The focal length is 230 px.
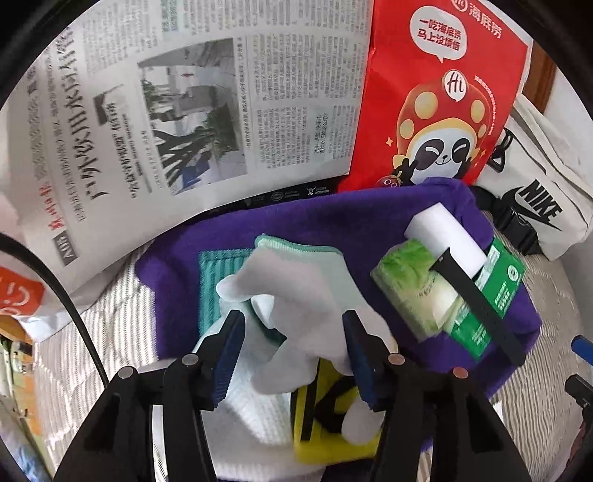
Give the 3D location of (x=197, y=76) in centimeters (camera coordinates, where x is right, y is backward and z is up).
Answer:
(-5.8, -9.7, 11.0)

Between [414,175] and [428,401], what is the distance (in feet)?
0.721

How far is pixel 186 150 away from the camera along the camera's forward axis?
13.2cm

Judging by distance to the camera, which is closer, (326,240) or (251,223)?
(251,223)

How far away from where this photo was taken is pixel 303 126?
0.488 ft

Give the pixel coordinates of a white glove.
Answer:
[296,292]

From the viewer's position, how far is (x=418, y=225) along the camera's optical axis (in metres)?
0.188

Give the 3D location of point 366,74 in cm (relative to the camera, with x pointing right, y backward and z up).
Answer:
(5.5, -12.2, 13.6)

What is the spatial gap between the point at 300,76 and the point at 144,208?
5.55 inches

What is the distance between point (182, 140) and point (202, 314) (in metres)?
0.122

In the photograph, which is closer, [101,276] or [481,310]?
[481,310]

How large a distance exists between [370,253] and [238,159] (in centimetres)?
13.6

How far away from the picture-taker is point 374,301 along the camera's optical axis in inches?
6.85

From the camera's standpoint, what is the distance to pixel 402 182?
0.217 metres

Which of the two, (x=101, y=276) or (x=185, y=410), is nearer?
(x=185, y=410)

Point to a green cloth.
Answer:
(219, 274)

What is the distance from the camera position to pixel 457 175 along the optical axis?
0.226 meters

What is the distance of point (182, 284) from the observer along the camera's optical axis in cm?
15.7

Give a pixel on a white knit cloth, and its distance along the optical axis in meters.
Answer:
(252,412), 0.103 meters

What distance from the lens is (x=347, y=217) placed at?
0.655 feet
